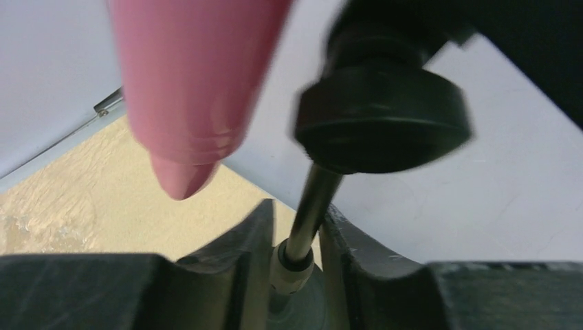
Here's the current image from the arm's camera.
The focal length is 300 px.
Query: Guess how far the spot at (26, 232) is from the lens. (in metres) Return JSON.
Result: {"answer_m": 0.279}
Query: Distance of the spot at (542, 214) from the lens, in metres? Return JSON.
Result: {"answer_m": 0.213}
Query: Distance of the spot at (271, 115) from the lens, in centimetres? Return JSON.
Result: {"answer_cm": 29.7}
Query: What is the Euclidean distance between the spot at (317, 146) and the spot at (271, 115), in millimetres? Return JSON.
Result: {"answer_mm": 228}
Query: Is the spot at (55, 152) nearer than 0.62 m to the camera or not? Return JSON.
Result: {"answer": true}
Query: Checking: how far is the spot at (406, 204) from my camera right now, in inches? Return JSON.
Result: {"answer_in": 10.9}
